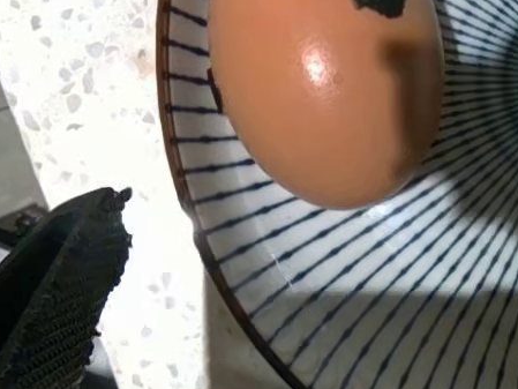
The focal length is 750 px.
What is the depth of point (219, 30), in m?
0.13
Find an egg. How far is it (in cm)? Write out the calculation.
Position in the image: (321, 13)
Edge pixels: (210, 47), (441, 47)
Span in pixels = 441 - 210 = 231 px
Physical span ≈ 4.1 cm
Depth = focal length * physical span / span in pixels = 750 * 4.1 / 231 = 13.3 cm
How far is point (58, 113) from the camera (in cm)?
17.3
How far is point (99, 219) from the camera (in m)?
0.11
